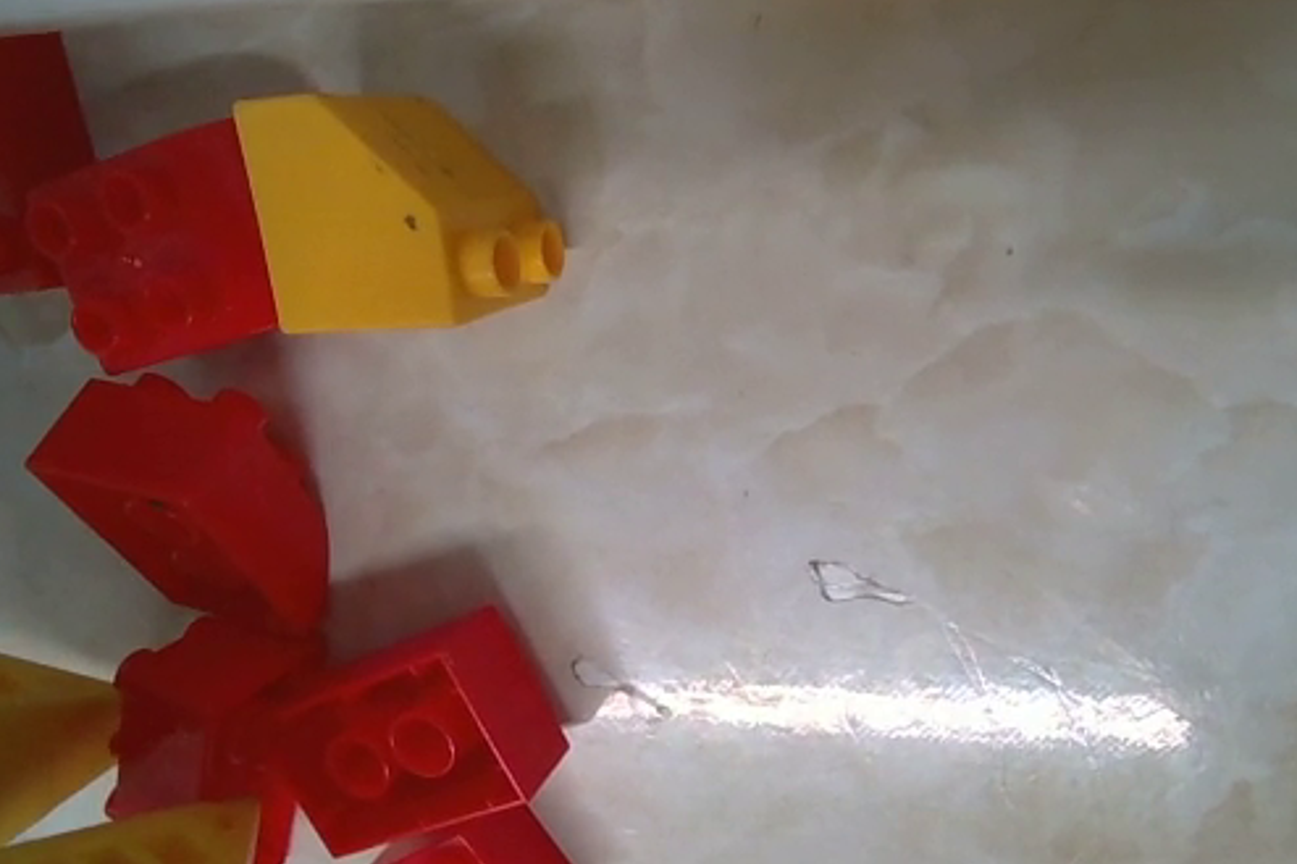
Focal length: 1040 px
**Question:** The red lego at <148, 235>: which way does the yellow lego at <395, 224> have to move to get there, right or left?
**Answer:** left

**Question:** In terms of width, is the yellow lego at <395, 224> smaller than 6cm?
**Answer:** yes

